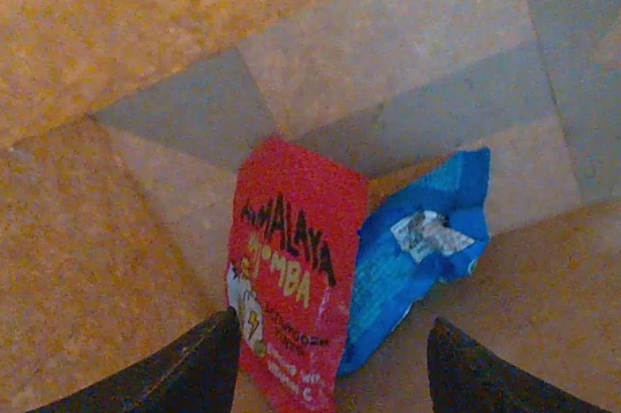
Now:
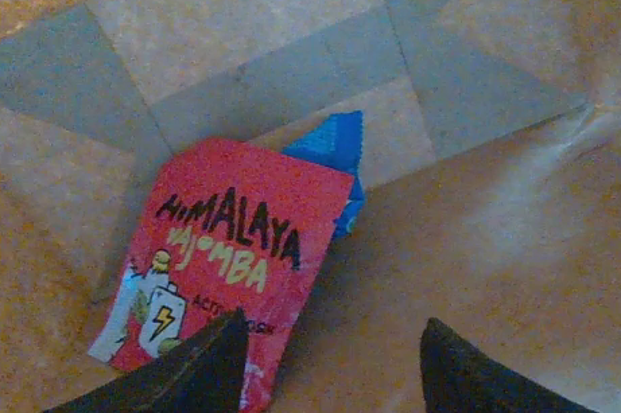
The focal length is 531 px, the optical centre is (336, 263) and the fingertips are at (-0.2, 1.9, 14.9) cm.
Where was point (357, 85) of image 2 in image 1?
[498, 123]
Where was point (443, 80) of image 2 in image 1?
[596, 117]
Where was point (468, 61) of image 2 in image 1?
out of view
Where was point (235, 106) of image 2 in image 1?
[369, 144]
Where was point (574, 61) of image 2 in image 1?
out of view
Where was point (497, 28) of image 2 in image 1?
out of view
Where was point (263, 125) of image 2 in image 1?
[394, 162]
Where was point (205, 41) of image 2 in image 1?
[345, 79]
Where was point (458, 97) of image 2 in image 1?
[612, 136]
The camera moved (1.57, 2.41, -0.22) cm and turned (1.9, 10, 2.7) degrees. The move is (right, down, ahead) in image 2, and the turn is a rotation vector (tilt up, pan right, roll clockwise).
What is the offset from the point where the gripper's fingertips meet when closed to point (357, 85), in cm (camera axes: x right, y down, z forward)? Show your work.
In image 1: (498, 123)
Lens distortion: small
With the camera's turn undone = (498, 123) rotated by (-1.9, -10, -2.7) degrees = (394, 141)
Parallax in y = 141 − 85 = 56 px
Pixels from centre = 141 − 263 = -122 px
Depth = (focal length × move down − pixels from centre × move ahead) / parallax = (531 × 2.41 − (-122) × (-0.22)) / 56 = (1279.71 − 26.84) / 56 = 1252.87 / 56 = 22.4 cm
Right of the camera = (x − centre x) × depth / focal length = (357 − 336) × 22.4 / 531 = 0.9 cm
Down from the camera = (y − centre y) × depth / focal length = (85 − 263) × 22.4 / 531 = -7.5 cm
From the fingertips = (right, down, depth) − fingertips = (0.9, -7.5, 22.4) − (-0.2, 1.9, 14.9) = (1.1, -9.4, 7.5) cm
Between the fingers? no
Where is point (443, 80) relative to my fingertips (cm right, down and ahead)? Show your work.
In image 1: (596, 117)
Lens distortion: small
With the camera's turn undone = (596, 117) rotated by (-1.9, -10, -2.7) degrees = (481, 135)
Parallax in y = 135 − 80 = 55 px
Pixels from centre = 135 − 263 = -128 px
Depth = (focal length × move down − pixels from centre × move ahead) / parallax = (531 × 2.41 − (-128) × (-0.22)) / 55 = (1279.71 − 28.16) / 55 = 1251.55 / 55 = 22.8 cm
Right of the camera = (x − centre x) × depth / focal length = (443 − 336) × 22.8 / 531 = 4.6 cm
Down from the camera = (y − centre y) × depth / focal length = (80 − 263) × 22.8 / 531 = -7.9 cm
From the fingertips = (right, down, depth) − fingertips = (4.6, -7.9, 22.8) − (-0.2, 1.9, 14.9) = (4.8, -9.8, 7.9) cm
Between the fingers? no
